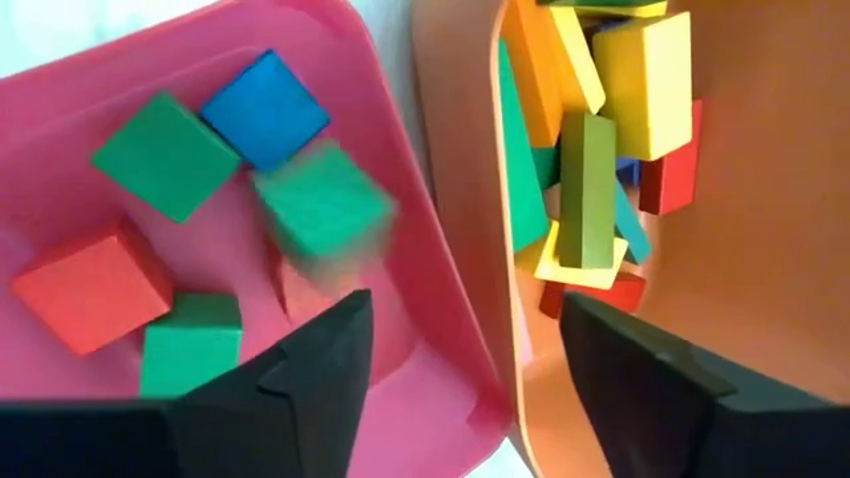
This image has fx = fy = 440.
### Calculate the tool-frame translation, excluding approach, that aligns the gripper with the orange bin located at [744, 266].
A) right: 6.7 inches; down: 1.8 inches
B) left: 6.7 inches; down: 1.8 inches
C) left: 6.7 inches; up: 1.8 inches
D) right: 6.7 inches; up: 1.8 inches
A) right: 6.7 inches; down: 1.8 inches

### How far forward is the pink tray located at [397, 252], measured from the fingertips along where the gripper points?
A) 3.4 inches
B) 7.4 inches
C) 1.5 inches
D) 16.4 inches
A) 3.4 inches

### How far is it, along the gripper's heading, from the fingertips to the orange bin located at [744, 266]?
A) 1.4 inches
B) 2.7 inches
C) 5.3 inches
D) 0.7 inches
C) 5.3 inches

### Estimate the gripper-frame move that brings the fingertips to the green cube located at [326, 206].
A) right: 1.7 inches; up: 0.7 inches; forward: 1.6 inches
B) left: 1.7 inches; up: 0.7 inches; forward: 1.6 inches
B) left: 1.7 inches; up: 0.7 inches; forward: 1.6 inches

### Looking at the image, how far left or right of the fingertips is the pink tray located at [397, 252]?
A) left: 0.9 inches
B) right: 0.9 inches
A) left: 0.9 inches

